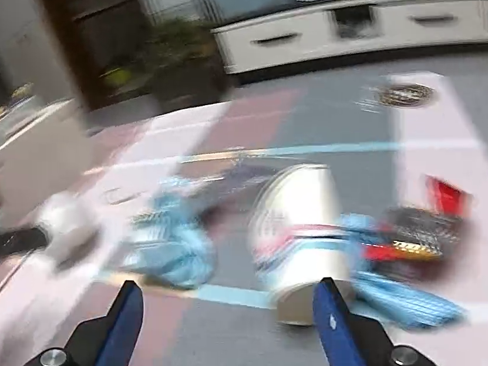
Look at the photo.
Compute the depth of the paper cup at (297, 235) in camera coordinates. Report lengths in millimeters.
216 millimeters.
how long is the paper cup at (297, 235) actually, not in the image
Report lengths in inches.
4.1 inches.
